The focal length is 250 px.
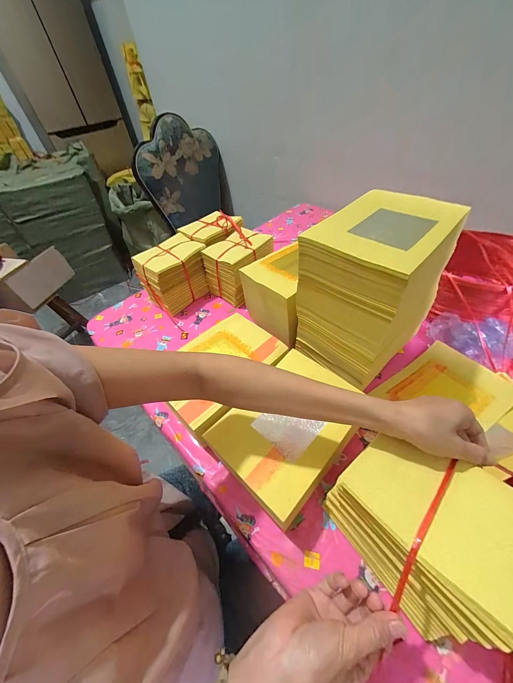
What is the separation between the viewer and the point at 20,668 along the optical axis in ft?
0.449

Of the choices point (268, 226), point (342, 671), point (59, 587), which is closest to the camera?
point (59, 587)

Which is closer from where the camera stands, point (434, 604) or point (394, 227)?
point (434, 604)

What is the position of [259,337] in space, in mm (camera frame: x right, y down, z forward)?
(7, -9, 524)

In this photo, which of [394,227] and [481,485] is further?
[394,227]

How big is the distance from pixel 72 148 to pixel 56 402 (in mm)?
2684

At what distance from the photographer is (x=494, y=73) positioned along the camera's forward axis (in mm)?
451

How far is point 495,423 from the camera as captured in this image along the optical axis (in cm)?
43.7

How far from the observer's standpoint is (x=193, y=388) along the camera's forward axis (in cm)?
30.7

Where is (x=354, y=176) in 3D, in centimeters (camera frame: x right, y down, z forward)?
(43.2, -72.6, 111.5)

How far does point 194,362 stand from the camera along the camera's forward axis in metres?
0.307

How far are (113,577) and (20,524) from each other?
10.4 cm

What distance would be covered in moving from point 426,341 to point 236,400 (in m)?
0.509

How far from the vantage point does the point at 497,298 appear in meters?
0.498

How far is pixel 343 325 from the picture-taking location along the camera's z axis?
411 millimetres

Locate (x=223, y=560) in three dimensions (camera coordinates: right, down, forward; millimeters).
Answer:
(-64, 420, 485)

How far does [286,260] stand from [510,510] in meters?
0.520

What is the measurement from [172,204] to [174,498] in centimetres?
123.5

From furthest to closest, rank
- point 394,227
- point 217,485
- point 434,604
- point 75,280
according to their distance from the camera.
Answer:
point 75,280
point 217,485
point 394,227
point 434,604

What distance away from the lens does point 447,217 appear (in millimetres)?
364

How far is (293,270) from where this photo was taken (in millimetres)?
545

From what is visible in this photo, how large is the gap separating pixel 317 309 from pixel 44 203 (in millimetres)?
2069
